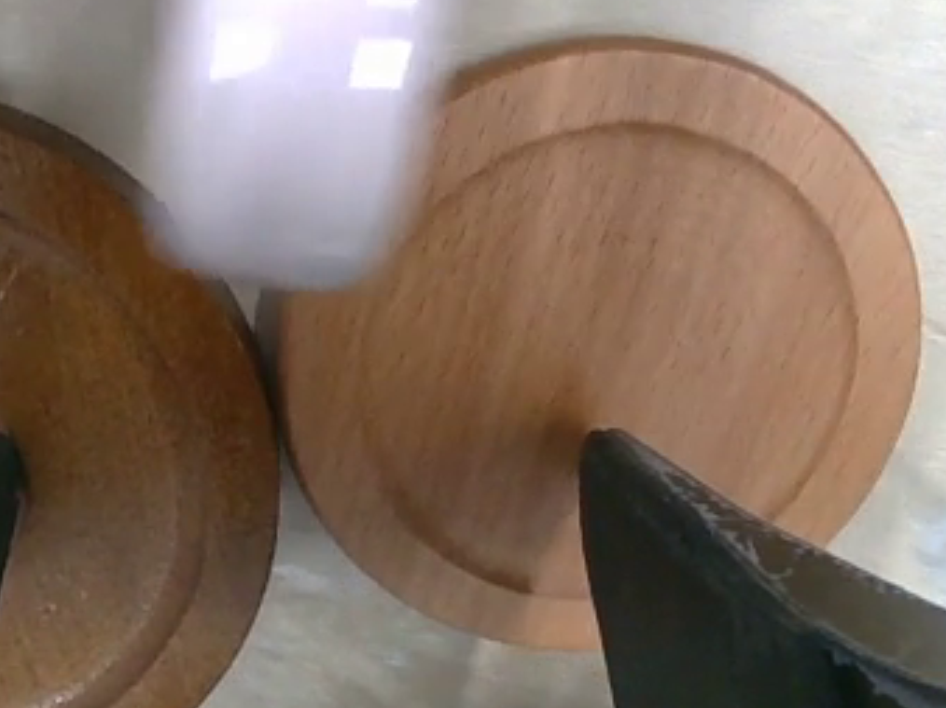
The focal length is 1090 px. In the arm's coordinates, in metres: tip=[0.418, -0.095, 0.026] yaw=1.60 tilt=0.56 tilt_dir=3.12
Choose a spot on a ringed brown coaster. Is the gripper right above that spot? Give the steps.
Ringed brown coaster: at (653, 247)
Where the gripper would land: (298, 453)
Offset right in the picture ≈ 0.048 m
Offset up in the picture ≈ 0.029 m
Picture right, in the arm's axes = (cos(yaw), sin(yaw)) = (cos(1.60), sin(1.60)) = (-0.029, 1.000)
Picture up, in the arm's axes = (-sin(yaw), cos(yaw)) = (-1.000, -0.029)
Move = offset right × picture right + offset up × picture up = 0.048 × (-0.029, 1.000) + 0.029 × (-1.000, -0.029) = (-0.030, 0.047) m
New position = tip + move = (0.418, -0.095) + (-0.030, 0.047) = (0.388, -0.048) m
Length of the move = √((-0.030)² + 0.047²) = 0.056 m
Lined up (within 0.02 m)? 0.056 ≥ 0.02, so no
